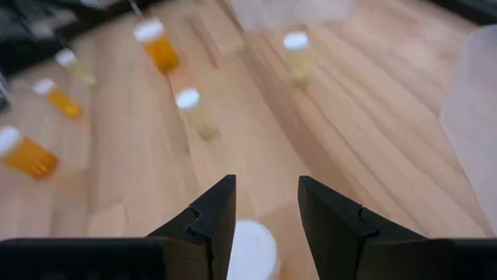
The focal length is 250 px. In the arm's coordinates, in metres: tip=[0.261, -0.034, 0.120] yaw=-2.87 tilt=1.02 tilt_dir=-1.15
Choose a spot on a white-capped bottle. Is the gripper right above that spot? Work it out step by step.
White-capped bottle: at (251, 250)
Where the gripper would land: (297, 253)
Gap right in the picture ≈ -0.024 m
Gap up in the picture ≈ -0.012 m
Picture right, in the arm's axes = (cos(yaw), sin(yaw)) = (cos(-2.87), sin(-2.87)) = (-0.963, -0.268)
Picture up, in the arm's axes = (-sin(yaw), cos(yaw)) = (0.268, -0.963)
Move = gap right × picture right + gap up × picture up = -0.024 × (-0.963, -0.268) + (-0.012) × (0.268, -0.963) = (0.020, 0.018) m
Goal = tip + move = (0.261, -0.034) + (0.020, 0.018) = (0.281, -0.016) m
Distance to move = √(0.020² + 0.018²) = 0.027 m
Lined up (within 0.02 m)? 0.027 ≥ 0.02, so no
